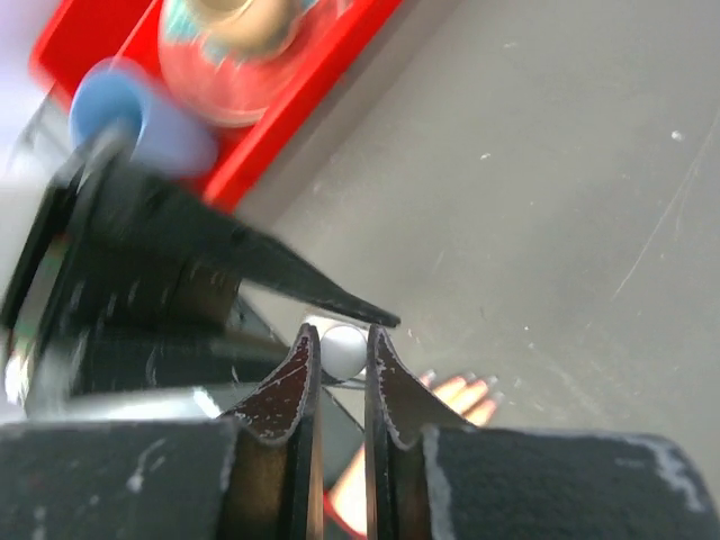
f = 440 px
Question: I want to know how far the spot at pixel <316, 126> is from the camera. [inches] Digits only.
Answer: 18.6

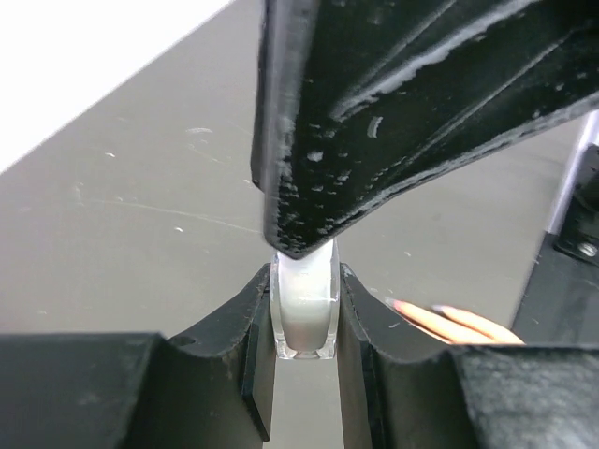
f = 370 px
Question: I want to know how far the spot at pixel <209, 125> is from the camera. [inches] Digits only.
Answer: 22.9

